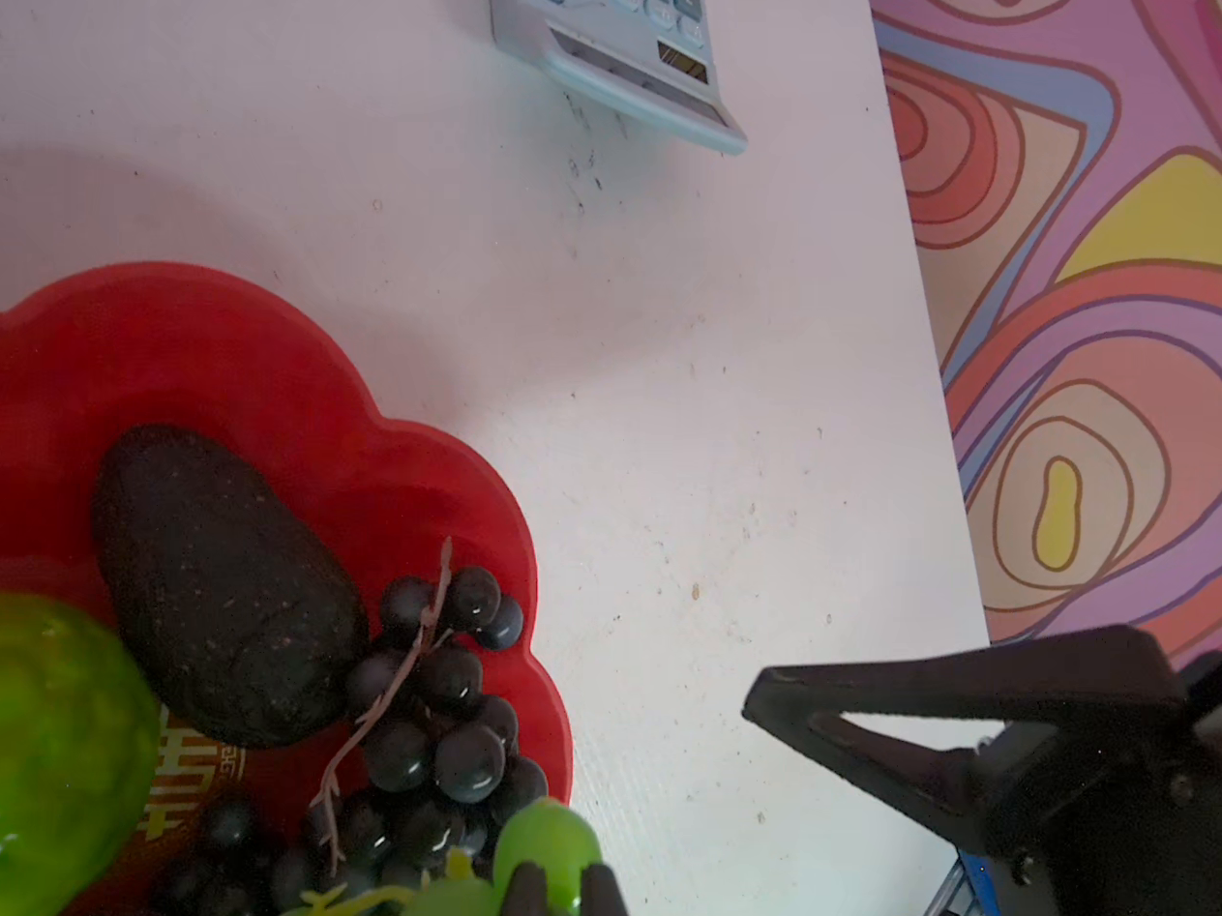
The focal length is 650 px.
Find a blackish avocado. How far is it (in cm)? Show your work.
Location: (239, 613)
Opposite edges: (101, 468), (334, 720)
Size in pixels = √((334 - 101)² + (720 - 468)²) = 343 px
Physical size ≈ 9.0 cm
Depth = focal length × physical size / size in pixels = 650 × 9.0 / 343 = 17.1 cm
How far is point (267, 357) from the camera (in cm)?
18.6
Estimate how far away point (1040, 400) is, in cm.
51.1
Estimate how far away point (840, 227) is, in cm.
42.5
